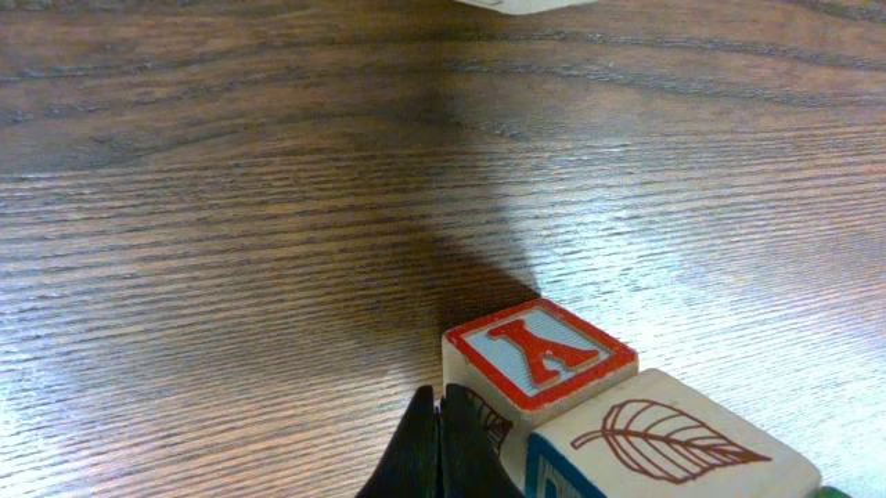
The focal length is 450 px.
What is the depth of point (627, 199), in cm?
11.1
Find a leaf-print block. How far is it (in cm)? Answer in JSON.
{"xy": [651, 441], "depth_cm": 7.4}
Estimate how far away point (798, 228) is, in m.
0.138
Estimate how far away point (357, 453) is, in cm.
10.9
